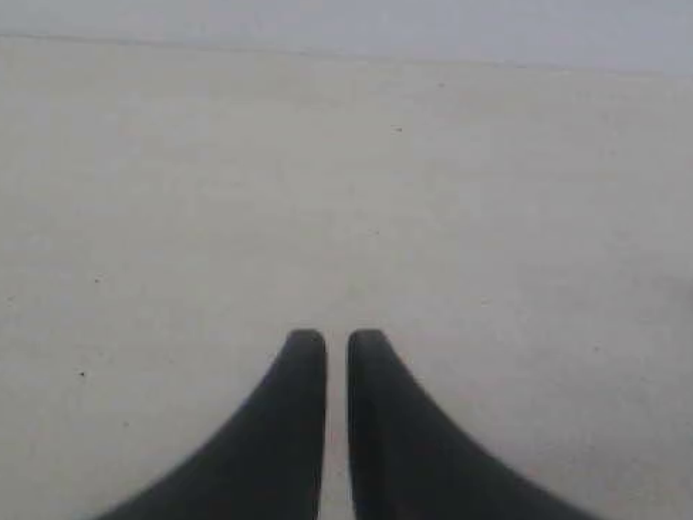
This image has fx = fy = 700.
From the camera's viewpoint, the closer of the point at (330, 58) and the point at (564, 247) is the point at (564, 247).
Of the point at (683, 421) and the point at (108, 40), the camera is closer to the point at (683, 421).
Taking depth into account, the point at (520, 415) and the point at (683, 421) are 0.079 metres apart.
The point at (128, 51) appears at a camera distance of 0.662 metres.
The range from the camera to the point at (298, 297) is 0.399 metres.
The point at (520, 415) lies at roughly 0.342 metres from the camera.
